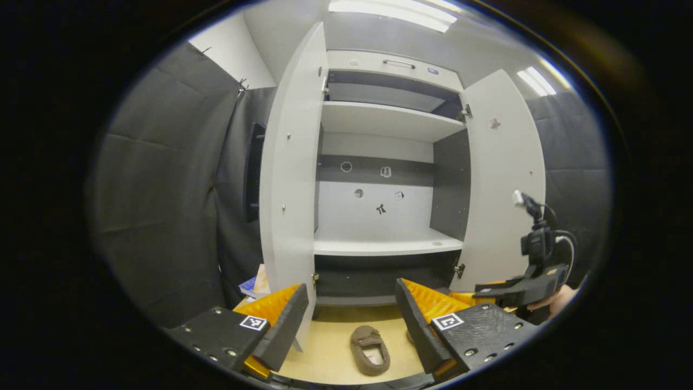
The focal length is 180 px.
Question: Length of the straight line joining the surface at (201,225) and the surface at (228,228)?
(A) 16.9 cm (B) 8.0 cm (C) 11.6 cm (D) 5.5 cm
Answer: A

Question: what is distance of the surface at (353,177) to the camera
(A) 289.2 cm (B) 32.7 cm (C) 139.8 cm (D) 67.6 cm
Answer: D

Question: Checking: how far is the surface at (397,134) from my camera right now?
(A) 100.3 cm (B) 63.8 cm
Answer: B

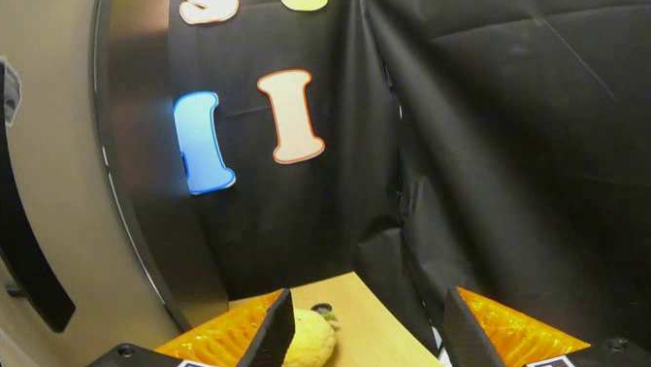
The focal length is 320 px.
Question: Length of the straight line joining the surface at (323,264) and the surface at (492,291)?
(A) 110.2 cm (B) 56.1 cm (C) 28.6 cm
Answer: B

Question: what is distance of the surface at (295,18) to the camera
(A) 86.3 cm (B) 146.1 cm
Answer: A

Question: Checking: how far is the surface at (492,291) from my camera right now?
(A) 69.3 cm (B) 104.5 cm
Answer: A

